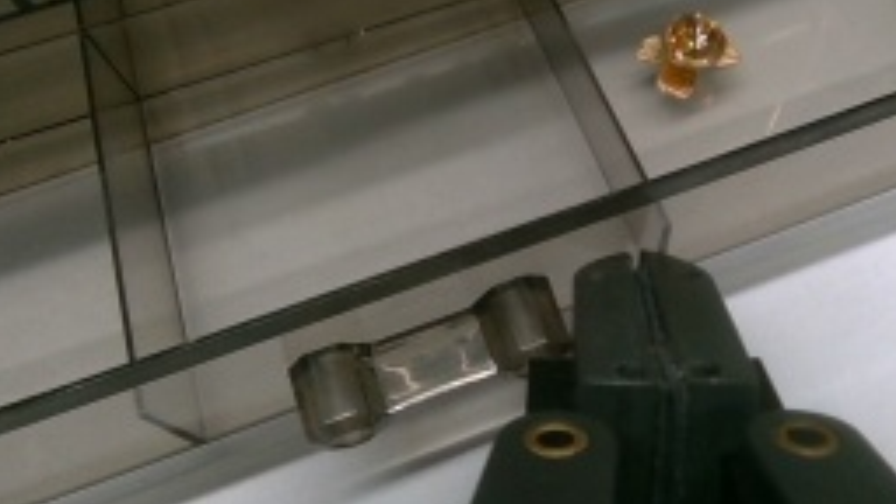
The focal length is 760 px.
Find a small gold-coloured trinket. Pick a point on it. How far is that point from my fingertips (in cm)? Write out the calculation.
Where the fingertips would meet: at (621, 323), depth ≈ 11.4 cm
Small gold-coloured trinket: at (694, 47), depth ≈ 13.6 cm
Forward = object depth − fingertip depth = 13.6 − 11.4 = 2.2 cm
Right of the fingertips ≈ 1.5 cm
Down from the fingertips ≈ -4.8 cm
Straight-line distance = √(forward² + right² + down²) = √(2.2² + 1.5² + (-4.8)²) = 5.5 cm
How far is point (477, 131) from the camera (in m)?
0.135
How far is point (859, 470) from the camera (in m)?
0.063
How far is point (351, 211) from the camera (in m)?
0.128
